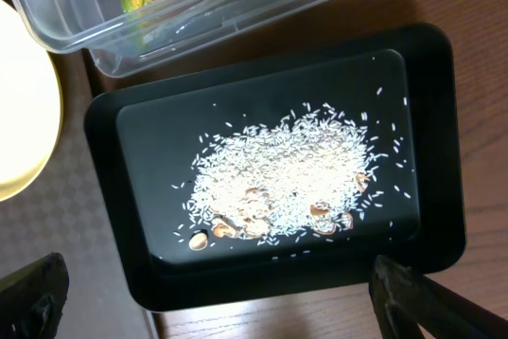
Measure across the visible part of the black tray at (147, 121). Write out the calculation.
True size ≈ 27.5 cm
Edges: (109, 217), (457, 141)
Apparent size = sqrt((457 - 109)^2 + (217 - 141)^2) = 356 px
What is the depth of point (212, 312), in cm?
30.3
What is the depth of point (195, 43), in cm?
25.2
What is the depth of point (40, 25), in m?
0.165
